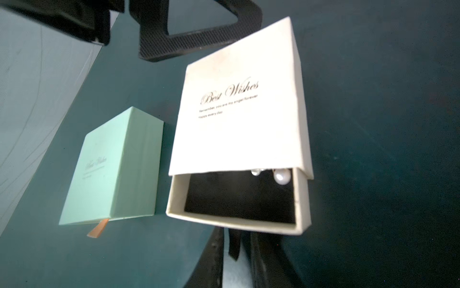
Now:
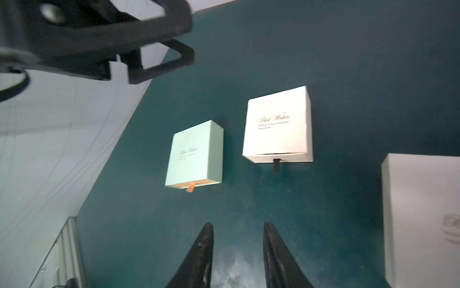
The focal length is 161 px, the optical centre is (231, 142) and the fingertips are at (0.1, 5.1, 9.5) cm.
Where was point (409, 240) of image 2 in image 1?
out of view
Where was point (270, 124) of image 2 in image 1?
[220, 105]
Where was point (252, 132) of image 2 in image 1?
[188, 126]
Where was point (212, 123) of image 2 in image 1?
[134, 112]
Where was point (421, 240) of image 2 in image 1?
out of view
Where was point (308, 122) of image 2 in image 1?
[299, 93]
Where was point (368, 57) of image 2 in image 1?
out of view
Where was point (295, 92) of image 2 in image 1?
[272, 33]
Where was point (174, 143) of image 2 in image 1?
[83, 150]
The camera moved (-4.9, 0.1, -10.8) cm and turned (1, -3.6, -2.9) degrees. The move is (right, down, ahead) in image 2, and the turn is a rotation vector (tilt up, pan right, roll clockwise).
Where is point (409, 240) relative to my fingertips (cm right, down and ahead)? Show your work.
Same point in image 1: out of view, so can't triangulate
Depth by eye ≈ 11.5 cm
Right of the camera ≈ 12.7 cm
Down from the camera ≈ 6.5 cm
Offset = (right, down, depth) - fingertips = (12.7, 6.5, 11.5) - (0.1, 5.1, 9.5) = (12.6, 1.4, 2.0) cm
Between the fingers? no
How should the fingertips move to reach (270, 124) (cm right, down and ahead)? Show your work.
Same point in image 1: (220, 105)
Lens distortion: small
Corrected for the turn = (220, 105) rotated by (-1, 3.6, 2.9) degrees = (232, 108)
Disparity in x = 232 - 270 = -38 px
Pixels from centre = 232 - 231 = 1 px
Depth = (focal length × move right - pixels from centre × move ahead) / disparity = (161 × (-4.9) - 1 × (-10.8)) / (-38) = (-788.9 - (-10.8)) / (-38) = -778.1 / (-38) = 20.5 cm
Right of the camera ≈ 4.9 cm
Down from the camera ≈ -2.1 cm
Offset = (right, down, depth) - fingertips = (4.9, -2.1, 20.5) - (0.1, 5.1, 9.5) = (4.8, -7.2, 11.0) cm
Between the fingers? no
